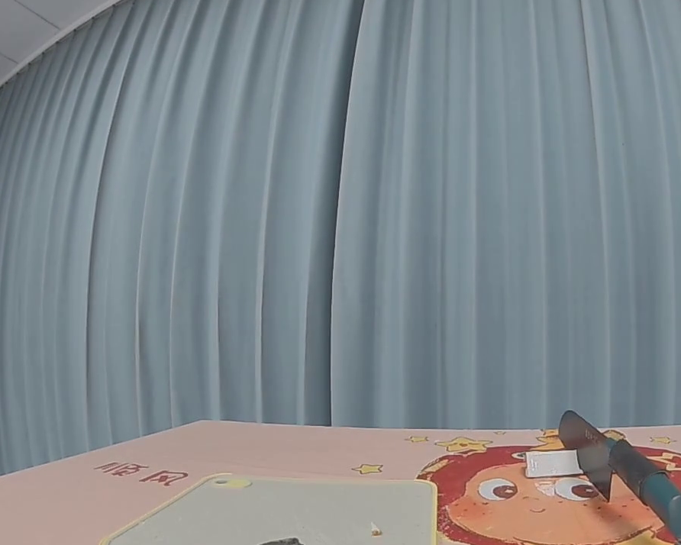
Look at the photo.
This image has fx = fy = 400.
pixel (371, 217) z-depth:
1.24 m.
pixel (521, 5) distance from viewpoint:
1.22 m.
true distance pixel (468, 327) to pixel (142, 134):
1.55 m.
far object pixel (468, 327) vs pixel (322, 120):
Pixel (322, 120).
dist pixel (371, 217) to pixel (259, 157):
0.47 m.
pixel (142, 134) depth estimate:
1.70 m.
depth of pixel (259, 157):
1.42 m.
